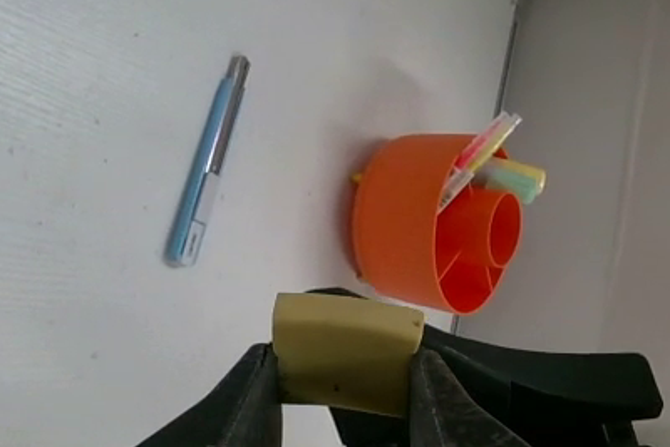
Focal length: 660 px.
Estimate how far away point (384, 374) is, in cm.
14.5
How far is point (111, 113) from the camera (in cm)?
36.0
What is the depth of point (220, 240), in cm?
44.1
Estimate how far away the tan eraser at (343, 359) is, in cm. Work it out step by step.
True size ≈ 2.5 cm
Opposite edges: (337, 407), (351, 298)
Apparent size = √((351 - 337)² + (407 - 298)²) = 110 px
Distance = focal length × true size / apparent size = 660 × 2.5 / 110 = 15.0 cm
